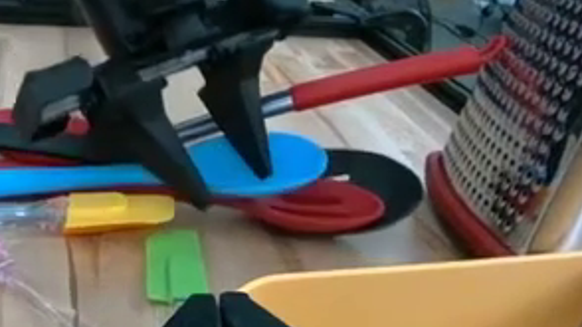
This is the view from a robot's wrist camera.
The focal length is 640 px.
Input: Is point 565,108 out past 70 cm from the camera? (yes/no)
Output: No.
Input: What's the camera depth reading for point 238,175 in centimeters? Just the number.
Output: 37.2
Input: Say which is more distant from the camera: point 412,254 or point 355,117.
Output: point 355,117
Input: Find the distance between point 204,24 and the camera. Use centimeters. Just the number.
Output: 36.2
